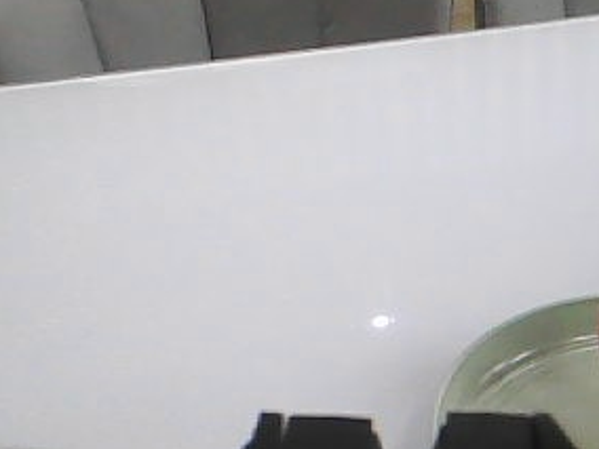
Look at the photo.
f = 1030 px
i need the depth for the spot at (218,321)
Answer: 57.0 cm
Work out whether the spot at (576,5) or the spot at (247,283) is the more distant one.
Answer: the spot at (576,5)
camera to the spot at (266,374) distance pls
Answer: 52.4 cm
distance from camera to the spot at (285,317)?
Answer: 56.7 cm
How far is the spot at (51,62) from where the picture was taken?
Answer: 106.6 cm
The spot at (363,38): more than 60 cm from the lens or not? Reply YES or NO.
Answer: YES
